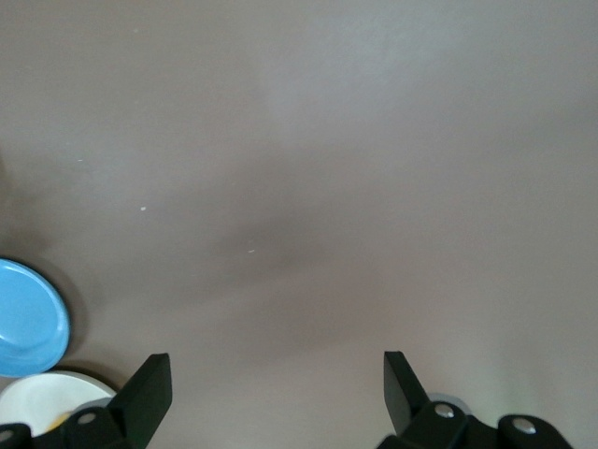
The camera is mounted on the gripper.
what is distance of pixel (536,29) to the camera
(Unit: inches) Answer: 16.1
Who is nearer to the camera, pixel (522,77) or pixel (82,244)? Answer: pixel (522,77)
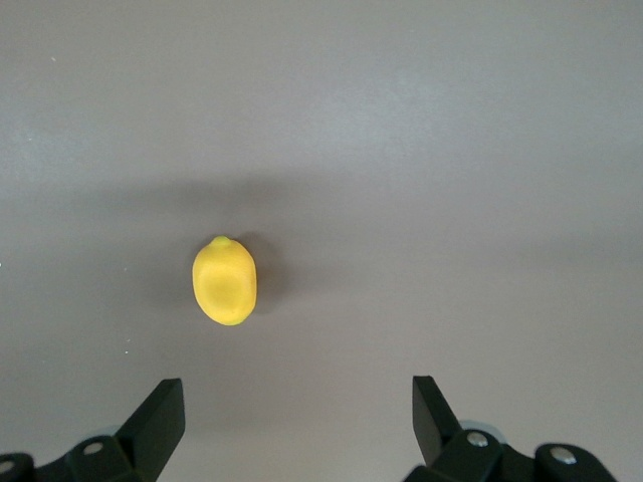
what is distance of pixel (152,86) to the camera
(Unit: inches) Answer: 14.7
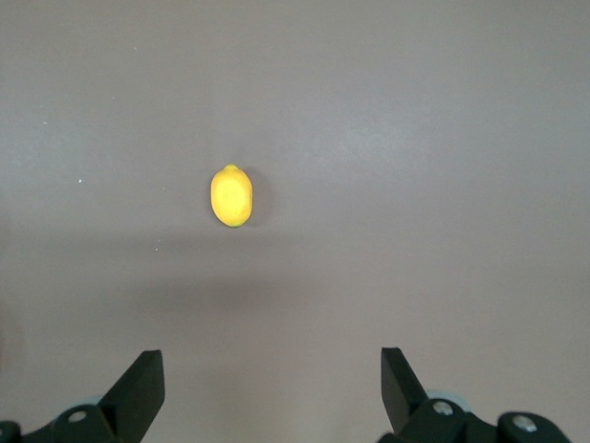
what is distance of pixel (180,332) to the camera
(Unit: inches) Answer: 23.8
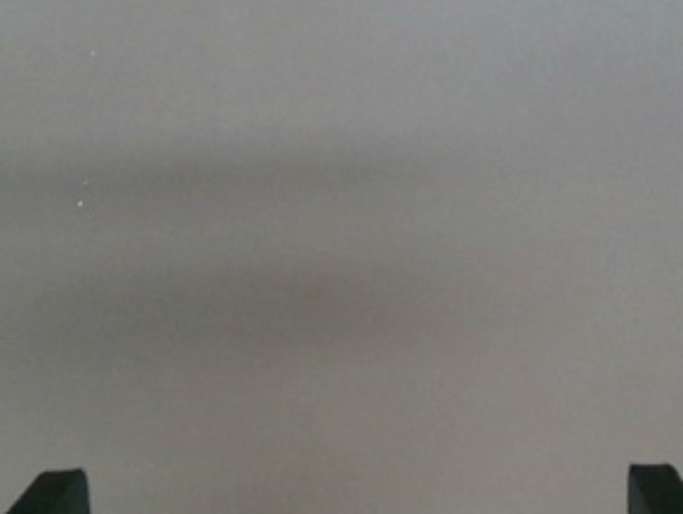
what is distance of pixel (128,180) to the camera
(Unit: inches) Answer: 23.5
